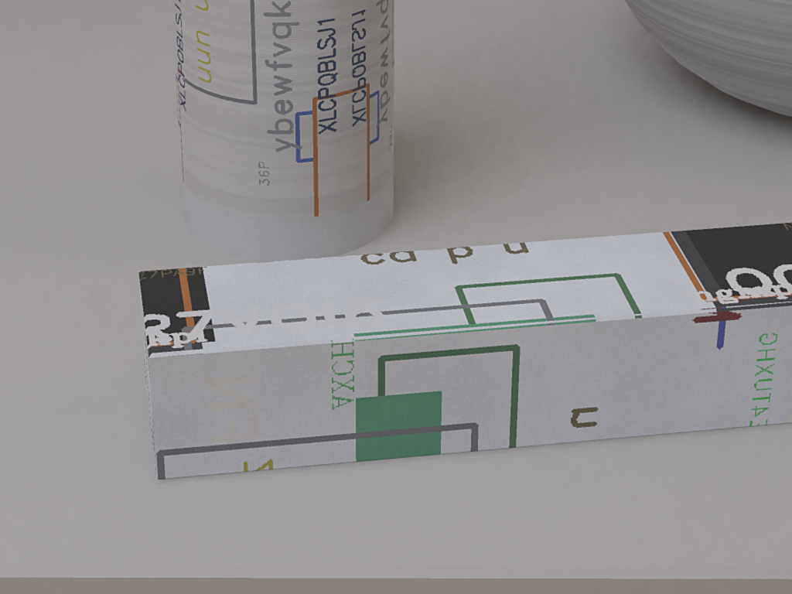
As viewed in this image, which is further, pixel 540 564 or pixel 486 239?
pixel 486 239

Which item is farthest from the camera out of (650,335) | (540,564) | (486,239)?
(486,239)

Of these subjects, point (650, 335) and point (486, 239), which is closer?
point (650, 335)

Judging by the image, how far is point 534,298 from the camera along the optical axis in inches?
20.82

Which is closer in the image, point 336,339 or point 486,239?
point 336,339

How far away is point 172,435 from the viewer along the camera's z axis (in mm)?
517

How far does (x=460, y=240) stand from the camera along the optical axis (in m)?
0.636

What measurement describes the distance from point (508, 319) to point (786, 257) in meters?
0.083

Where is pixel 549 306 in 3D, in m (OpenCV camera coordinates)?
(0.039, 0.002, 0.525)

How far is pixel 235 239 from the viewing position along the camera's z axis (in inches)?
24.53

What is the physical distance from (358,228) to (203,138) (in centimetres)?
5.5

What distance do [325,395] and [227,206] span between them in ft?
0.386

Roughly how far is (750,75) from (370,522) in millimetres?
245

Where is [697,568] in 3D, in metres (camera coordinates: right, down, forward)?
(0.072, 0.065, 0.493)

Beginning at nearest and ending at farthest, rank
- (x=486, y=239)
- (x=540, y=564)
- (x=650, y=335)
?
(x=540, y=564), (x=650, y=335), (x=486, y=239)

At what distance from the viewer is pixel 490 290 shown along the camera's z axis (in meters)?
0.533

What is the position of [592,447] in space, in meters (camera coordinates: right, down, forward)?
(0.051, 0.039, 0.537)

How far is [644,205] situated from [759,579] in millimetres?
191

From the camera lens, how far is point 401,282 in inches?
21.10

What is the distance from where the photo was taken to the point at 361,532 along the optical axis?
50.4 cm

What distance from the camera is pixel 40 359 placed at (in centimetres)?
57.4

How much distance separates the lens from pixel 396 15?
0.795m

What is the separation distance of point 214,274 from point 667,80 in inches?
10.28
